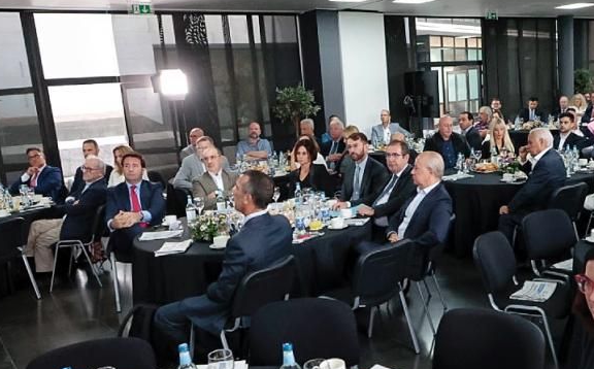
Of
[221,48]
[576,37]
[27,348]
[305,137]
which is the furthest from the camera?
[576,37]

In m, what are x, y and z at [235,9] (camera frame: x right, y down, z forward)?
(-1.06, -3.23, 12.65)

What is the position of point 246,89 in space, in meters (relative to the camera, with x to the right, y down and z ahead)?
(-0.94, -1.90, 13.51)

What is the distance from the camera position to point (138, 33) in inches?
494

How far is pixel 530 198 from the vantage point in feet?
21.1

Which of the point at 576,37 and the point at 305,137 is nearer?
the point at 305,137

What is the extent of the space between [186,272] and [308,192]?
2.26 meters

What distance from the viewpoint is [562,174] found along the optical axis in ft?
20.9

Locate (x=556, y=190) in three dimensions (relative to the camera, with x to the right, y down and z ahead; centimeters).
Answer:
(274, 5, 636)

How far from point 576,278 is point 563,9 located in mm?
14946

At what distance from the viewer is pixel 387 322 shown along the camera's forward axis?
5529mm

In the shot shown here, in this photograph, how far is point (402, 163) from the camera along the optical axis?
21.7 ft

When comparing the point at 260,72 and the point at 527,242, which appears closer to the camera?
the point at 527,242

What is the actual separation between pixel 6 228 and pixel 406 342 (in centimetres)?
431

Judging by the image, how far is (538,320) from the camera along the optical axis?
170 inches

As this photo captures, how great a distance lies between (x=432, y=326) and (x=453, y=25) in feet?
41.2

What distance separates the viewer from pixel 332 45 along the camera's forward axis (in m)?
13.6

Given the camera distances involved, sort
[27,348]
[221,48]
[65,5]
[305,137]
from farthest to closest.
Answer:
[221,48] → [65,5] → [305,137] → [27,348]

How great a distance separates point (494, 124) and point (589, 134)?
105 inches

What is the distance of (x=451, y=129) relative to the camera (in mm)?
10753

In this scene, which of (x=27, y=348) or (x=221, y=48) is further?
(x=221, y=48)

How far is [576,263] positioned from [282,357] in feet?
7.41

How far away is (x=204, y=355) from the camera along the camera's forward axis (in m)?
4.68
